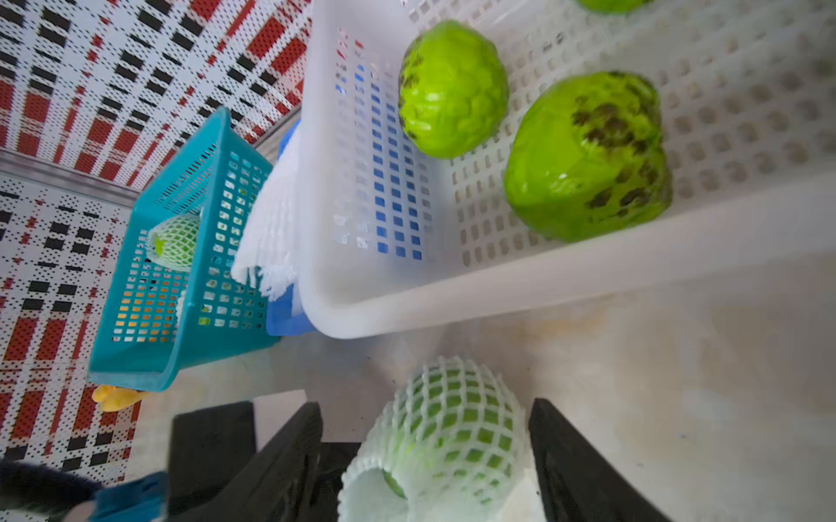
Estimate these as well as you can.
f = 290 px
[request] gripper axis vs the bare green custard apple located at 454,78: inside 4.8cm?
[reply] No
